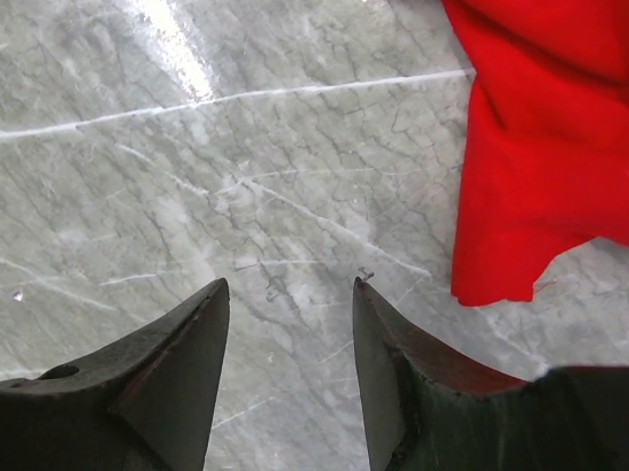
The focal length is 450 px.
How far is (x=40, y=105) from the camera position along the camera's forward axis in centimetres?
20.0

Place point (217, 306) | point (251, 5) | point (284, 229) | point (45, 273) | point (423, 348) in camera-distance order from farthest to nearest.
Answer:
1. point (45, 273)
2. point (284, 229)
3. point (251, 5)
4. point (217, 306)
5. point (423, 348)

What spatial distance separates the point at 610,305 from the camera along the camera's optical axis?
0.197 m

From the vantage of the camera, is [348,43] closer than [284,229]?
Yes

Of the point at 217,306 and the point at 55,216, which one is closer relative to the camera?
the point at 217,306

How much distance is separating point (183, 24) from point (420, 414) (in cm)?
17.8

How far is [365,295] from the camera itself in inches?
5.00

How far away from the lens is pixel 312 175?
7.70 inches

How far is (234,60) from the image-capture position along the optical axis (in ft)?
0.609

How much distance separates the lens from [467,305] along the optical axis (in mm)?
196

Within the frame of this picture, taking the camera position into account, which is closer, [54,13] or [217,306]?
[217,306]

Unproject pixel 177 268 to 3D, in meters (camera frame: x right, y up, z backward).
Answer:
(-0.066, -0.016, -0.216)

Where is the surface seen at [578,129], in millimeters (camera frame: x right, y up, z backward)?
(91, 37, -156)

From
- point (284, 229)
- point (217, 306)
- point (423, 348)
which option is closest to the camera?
point (423, 348)

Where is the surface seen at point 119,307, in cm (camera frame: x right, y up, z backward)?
(-9.9, -3.6, -22.6)

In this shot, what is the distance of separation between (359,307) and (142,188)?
0.416 feet

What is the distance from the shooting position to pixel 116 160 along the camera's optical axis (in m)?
0.204

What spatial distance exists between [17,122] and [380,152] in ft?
0.544

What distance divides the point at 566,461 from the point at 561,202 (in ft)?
0.472

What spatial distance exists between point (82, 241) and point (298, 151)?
11.6 centimetres

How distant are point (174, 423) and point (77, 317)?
0.170 m

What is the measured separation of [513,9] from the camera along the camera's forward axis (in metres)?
0.149

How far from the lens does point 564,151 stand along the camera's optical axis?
156 millimetres
